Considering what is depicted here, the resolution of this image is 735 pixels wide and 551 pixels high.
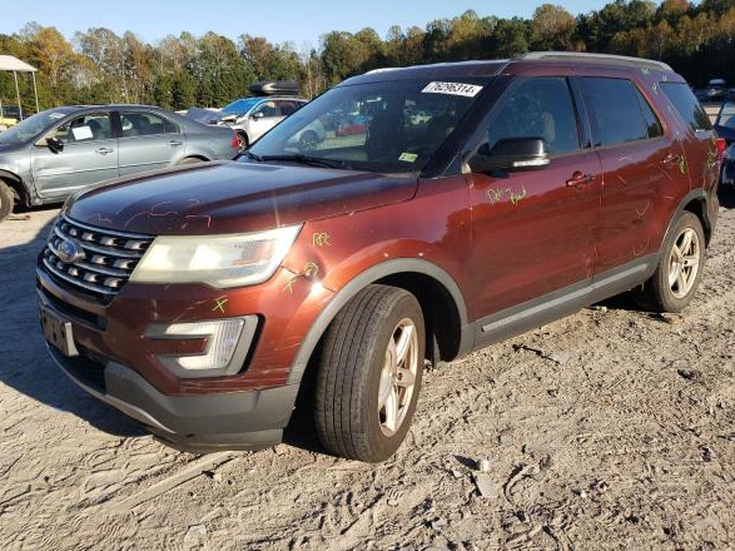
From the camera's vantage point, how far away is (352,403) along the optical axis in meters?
2.72

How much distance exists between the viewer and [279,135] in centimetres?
415

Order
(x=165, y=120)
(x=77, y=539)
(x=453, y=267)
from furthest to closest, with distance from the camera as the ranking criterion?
(x=165, y=120), (x=453, y=267), (x=77, y=539)

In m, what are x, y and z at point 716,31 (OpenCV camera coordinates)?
(41.28, -28.79, 76.62)

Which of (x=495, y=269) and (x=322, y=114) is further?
(x=322, y=114)

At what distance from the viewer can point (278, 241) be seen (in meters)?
2.55

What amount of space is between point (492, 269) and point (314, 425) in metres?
1.23

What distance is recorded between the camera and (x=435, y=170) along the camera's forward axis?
10.4 feet

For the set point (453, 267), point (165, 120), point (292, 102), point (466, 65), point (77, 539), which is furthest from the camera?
point (292, 102)

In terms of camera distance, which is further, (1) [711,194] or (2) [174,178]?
(1) [711,194]

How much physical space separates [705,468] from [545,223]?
1440 millimetres

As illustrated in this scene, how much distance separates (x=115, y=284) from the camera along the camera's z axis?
102 inches

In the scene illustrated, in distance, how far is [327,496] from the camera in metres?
2.77

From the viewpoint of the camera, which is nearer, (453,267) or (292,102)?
(453,267)

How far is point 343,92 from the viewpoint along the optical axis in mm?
4274

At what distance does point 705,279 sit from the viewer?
19.6 feet

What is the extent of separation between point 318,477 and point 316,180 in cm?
137

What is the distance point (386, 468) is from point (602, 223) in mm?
2105

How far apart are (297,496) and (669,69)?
4.52m

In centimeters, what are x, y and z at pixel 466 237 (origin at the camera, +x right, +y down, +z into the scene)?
(49, -19, 319)

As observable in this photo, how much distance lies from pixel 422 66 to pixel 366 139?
784mm

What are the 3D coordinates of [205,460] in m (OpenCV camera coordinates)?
(-0.77, 0.88, 3.05)

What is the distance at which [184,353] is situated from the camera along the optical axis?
8.17ft
